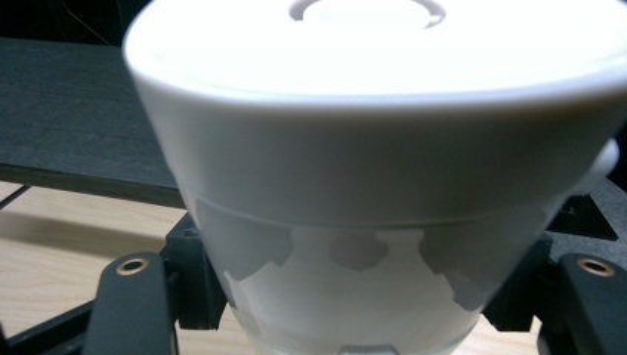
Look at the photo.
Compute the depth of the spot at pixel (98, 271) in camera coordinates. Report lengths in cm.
Its depth is about 35.1 centimetres.
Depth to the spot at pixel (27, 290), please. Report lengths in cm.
Depth: 34.2 centimetres.
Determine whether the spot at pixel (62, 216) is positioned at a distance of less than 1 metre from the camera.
Yes
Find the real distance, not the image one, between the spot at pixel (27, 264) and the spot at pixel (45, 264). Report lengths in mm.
Just about 22 millimetres.
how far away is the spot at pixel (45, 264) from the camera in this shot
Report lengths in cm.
I'd say 36.5 centimetres.
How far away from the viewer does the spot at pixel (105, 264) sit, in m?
Looks like 0.357 metres.
